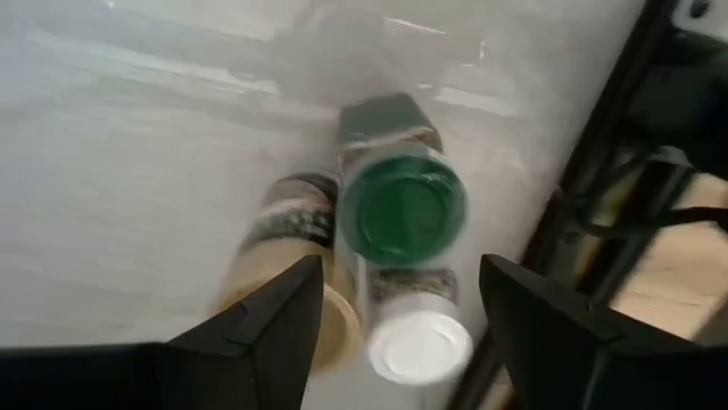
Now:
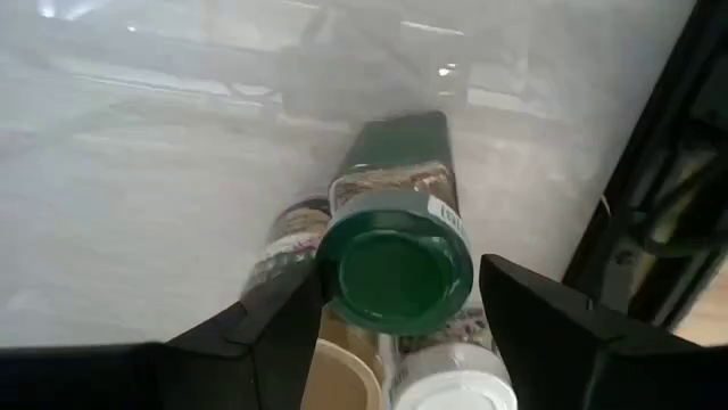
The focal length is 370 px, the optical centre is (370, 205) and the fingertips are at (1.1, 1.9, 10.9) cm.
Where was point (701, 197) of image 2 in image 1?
[637, 188]
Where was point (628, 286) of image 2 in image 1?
[575, 263]
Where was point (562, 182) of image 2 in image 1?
[522, 172]
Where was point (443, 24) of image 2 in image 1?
[426, 23]
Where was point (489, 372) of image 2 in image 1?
[449, 316]
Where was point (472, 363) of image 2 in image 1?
[436, 310]
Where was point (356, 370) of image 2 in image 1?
[340, 308]
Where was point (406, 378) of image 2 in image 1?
[380, 321]
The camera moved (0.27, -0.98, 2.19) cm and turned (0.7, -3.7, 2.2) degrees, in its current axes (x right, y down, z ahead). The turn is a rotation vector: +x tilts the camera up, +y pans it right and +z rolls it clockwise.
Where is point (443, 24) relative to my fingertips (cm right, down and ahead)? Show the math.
Same point in image 1: (426, 23)
Lens distortion: small
Without the rotation = (426, 23) rotated by (-0.7, 3.7, -2.2) degrees = (443, 24)
Disparity in x = 443 - 443 = 0 px, too small to triangulate
Depth by eye ≈ 17.3 cm
Right of the camera = (x - centre x) × depth / focal length = (443 - 370) × 17.3 / 370 = 3.4 cm
Down from the camera = (y - centre y) × depth / focal length = (24 - 205) × 17.3 / 370 = -8.5 cm
From the fingertips = (right, down, depth) - fingertips = (3.4, -8.5, 17.3) - (1.1, 1.9, 10.9) = (2.3, -10.4, 6.4) cm
If I closed now, would that point be between the fingertips? no
